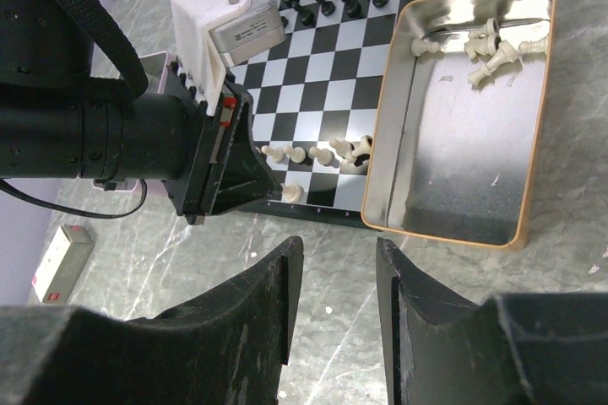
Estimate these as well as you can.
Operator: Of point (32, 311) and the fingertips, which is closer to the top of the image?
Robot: The fingertips are nearer the top of the image than point (32, 311).
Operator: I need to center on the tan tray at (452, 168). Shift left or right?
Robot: From the hand's current position, the tan tray at (452, 168) is to the right.
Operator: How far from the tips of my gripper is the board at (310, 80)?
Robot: The gap from the gripper tips to the board at (310, 80) is around 27.8 cm.
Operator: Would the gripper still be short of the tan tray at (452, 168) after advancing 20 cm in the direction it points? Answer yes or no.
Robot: No.
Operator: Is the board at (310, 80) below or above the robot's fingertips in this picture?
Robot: The board at (310, 80) appears above the robot's fingertips in the picture.
